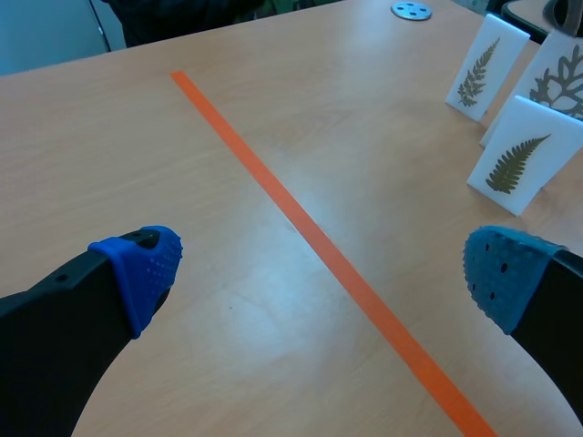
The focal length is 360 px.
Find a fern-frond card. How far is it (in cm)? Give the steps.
Position in the image: (535, 140)
Opposite edges: (502, 206), (552, 110)
Apparent size = √((552 - 502)² + (206 - 110)²) = 108 px
Real size ≈ 10.4 cm
Distance = focal length × real size / apparent size = 360 × 10.4 / 108 = 34.7 cm
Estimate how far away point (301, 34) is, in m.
0.565
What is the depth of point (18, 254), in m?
0.306
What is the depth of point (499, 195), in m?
0.369
